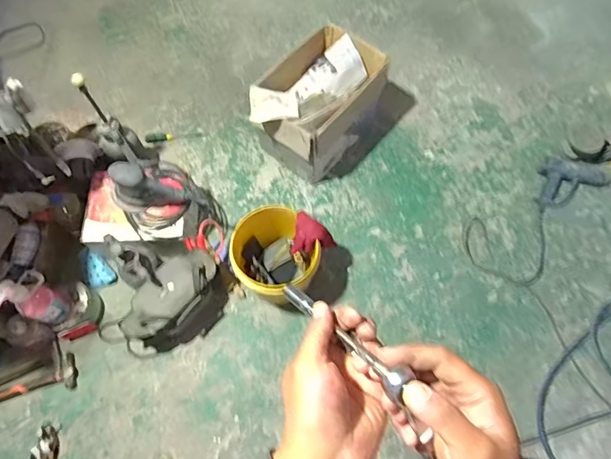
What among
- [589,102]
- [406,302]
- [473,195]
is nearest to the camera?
[406,302]

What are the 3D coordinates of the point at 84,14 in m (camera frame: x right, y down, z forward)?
(-1.083, -1.052, 2.112)

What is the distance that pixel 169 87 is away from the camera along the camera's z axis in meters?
1.788

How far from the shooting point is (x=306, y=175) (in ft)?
5.374

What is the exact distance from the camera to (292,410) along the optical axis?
0.348m

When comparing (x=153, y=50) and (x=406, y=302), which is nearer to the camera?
(x=406, y=302)

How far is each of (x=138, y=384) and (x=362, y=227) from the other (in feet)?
2.938

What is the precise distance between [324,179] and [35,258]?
996mm

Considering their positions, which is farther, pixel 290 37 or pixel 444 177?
pixel 290 37

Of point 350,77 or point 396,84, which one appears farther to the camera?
point 396,84

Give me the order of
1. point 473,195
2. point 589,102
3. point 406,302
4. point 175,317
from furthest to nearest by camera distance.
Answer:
point 589,102 → point 473,195 → point 406,302 → point 175,317

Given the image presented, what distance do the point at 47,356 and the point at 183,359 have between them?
16.60 inches

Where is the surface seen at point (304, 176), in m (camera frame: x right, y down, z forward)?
(-0.004, -0.200, 1.643)

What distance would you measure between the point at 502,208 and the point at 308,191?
69.9 cm

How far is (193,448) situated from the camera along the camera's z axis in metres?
1.312

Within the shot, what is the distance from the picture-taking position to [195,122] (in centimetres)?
174.7

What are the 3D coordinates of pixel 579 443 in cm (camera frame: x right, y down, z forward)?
(79.7, 61.9, 130.9)

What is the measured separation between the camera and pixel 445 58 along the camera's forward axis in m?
1.913

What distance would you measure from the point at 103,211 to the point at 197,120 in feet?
1.879

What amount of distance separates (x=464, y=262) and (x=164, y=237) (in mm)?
998

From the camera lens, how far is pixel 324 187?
1.637 metres

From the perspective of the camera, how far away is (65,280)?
54.99 inches

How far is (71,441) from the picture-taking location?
1.305 m
